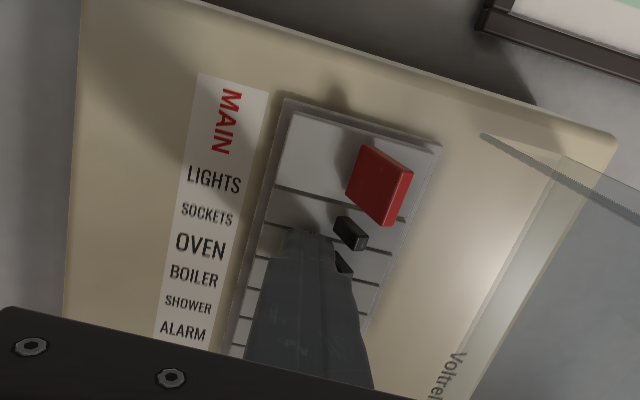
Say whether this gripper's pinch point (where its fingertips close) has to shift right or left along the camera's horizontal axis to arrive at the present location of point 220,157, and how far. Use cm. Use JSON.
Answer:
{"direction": "left", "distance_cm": 3.7}

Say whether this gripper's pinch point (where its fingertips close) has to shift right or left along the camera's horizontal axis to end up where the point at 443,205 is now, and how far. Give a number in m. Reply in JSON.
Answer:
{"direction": "right", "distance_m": 0.066}

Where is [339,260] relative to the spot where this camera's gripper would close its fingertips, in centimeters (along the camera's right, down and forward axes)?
(1.6, 0.2, -0.1)

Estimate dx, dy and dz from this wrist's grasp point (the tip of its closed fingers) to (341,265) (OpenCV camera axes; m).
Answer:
(0.017, 0.003, -0.004)

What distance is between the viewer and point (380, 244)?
7.48 inches

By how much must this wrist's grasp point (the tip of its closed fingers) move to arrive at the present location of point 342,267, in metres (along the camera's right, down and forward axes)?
(0.017, 0.004, -0.005)

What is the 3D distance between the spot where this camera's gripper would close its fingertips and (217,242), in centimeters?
4.6

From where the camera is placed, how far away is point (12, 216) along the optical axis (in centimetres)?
27.4

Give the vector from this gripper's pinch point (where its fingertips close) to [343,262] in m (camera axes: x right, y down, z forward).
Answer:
(0.018, 0.003, -0.001)

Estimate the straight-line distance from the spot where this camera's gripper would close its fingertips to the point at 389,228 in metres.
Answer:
0.04

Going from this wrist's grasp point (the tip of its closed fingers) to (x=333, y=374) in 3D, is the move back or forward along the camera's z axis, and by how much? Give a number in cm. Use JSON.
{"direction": "back", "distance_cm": 9.3}

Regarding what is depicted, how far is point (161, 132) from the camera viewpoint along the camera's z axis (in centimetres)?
17.9

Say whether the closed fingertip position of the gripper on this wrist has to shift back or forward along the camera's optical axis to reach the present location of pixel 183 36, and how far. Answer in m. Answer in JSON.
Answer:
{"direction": "back", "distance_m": 0.019}

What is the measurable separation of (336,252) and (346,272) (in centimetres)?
1.5

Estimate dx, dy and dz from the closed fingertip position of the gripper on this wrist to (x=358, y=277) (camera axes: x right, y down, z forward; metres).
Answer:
(0.026, 0.012, 0.013)

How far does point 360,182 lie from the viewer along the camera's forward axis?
16.9 cm

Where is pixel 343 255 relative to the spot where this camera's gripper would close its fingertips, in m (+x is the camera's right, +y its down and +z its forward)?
(0.018, 0.001, 0.008)

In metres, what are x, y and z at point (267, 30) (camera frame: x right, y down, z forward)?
(-0.021, -0.068, 0.166)
